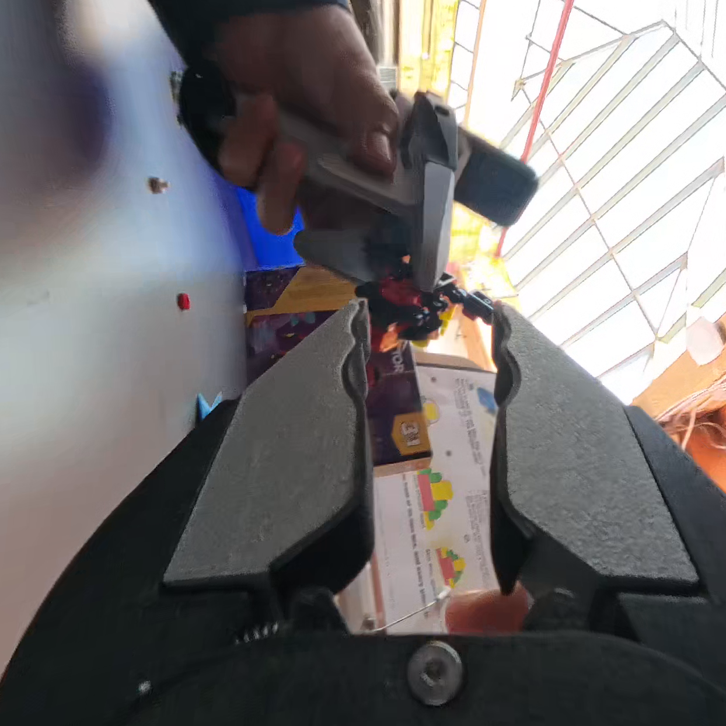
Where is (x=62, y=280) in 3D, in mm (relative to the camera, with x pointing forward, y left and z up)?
(164, 91, 26)

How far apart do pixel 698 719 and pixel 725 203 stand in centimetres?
558.8

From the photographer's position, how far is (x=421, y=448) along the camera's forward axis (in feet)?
1.23

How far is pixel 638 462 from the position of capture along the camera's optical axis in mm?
74

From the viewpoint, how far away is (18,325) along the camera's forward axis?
14.2 cm

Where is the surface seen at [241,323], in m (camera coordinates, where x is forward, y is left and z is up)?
(0.418, 0.095, 0.034)

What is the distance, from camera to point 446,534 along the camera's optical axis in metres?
0.45

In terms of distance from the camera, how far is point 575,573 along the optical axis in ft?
0.20

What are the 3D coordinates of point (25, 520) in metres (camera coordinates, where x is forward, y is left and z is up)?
(0.134, 0.082, -0.040)

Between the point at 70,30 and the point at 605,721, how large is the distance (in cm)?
25.4

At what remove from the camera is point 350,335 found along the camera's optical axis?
0.12m

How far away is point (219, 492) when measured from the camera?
0.08 metres

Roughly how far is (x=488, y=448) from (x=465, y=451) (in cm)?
3.6

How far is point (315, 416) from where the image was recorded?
3.63 inches

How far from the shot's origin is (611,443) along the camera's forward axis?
7.8cm
